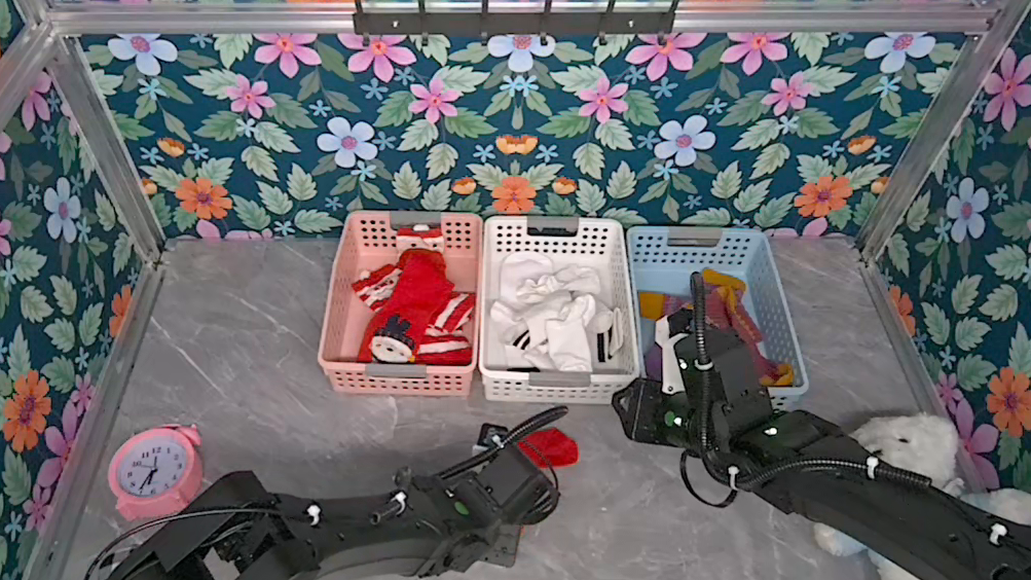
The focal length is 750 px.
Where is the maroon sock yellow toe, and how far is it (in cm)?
(724, 293), 107.2 cm
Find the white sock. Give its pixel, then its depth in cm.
(551, 315), 105.1 cm
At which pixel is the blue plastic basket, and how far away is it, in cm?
(746, 296), 115.1 cm
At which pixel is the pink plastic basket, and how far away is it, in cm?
(401, 319), 106.0 cm
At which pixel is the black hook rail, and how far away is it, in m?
(613, 20), 0.919 m
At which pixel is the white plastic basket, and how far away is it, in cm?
(557, 297), 108.9 cm
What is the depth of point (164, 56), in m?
1.00
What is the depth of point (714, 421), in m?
0.68
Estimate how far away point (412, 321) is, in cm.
106.5
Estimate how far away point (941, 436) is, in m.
0.90
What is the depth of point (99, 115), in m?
1.05
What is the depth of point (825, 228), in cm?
125.0
